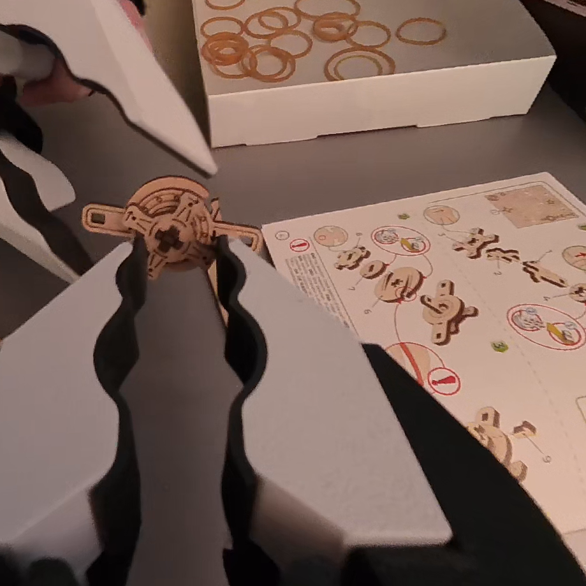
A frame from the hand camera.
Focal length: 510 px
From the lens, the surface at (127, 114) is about 144mm away.
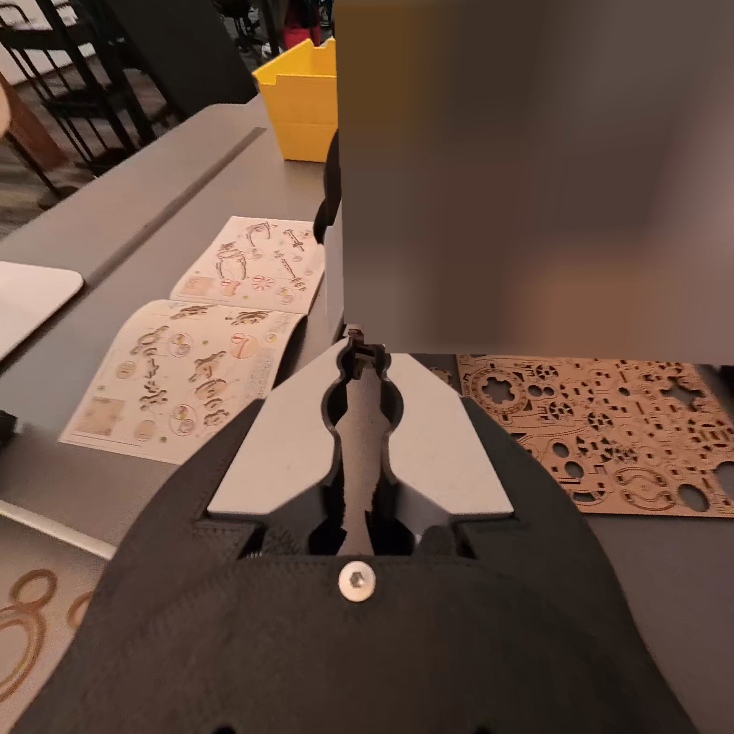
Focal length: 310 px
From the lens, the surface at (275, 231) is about 369mm away.
